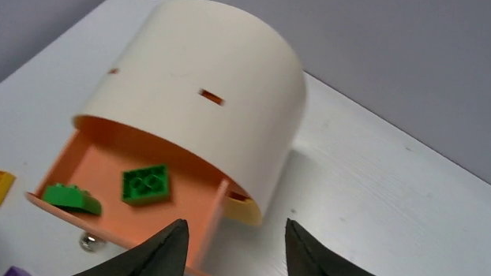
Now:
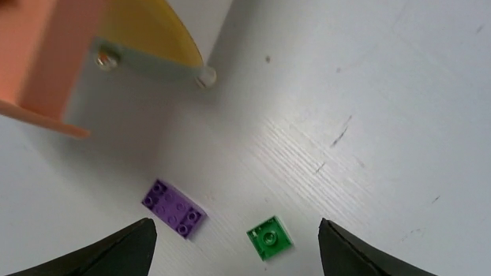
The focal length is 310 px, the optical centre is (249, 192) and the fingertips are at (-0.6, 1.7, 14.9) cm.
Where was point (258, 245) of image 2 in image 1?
out of view
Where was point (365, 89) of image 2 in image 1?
[362, 234]
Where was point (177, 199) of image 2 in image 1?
out of view
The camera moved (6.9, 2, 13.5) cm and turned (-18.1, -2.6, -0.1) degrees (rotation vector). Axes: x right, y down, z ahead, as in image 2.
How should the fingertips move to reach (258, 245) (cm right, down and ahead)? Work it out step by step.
Same point in image 1: out of view, so can't triangulate
Depth by eye ≈ 31.1 cm
Right of the camera = (x - centre x) × depth / focal length = (258 - 249) × 31.1 / 310 = 0.9 cm
Down from the camera = (y - centre y) × depth / focal length = (245 - 192) × 31.1 / 310 = 5.3 cm
From the fingertips = (right, down, depth) - fingertips = (0.9, 5.3, 31.1) - (-0.6, 1.7, 14.9) = (1.5, 3.6, 16.2) cm
Would the fingertips close on that exact spot? no
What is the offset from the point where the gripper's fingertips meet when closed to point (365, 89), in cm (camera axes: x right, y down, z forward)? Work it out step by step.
Same point in image 1: (362, 234)
Lens distortion: small
Corrected for the turn = (362, 234) rotated by (18.1, 2.6, 0.1) degrees = (379, 135)
Parallax in y = 135 - 89 = 46 px
Pixels from centre = 135 - 192 = -57 px
Depth = (focal length × move down - pixels from centre × move ahead) / parallax = (310 × 2 - (-57) × 13.5) / 46 = (620 - (-769.5)) / 46 = 1389.5 / 46 = 30.2 cm
Right of the camera = (x - centre x) × depth / focal length = (365 - 249) × 30.2 / 310 = 11.3 cm
Down from the camera = (y - centre y) × depth / focal length = (89 - 192) × 30.2 / 310 = -10.0 cm
From the fingertips = (right, down, depth) - fingertips = (11.3, -10.0, 30.2) - (-0.6, 1.7, 14.9) = (11.9, -11.7, 15.3) cm
Would the fingertips close on that exact spot? no
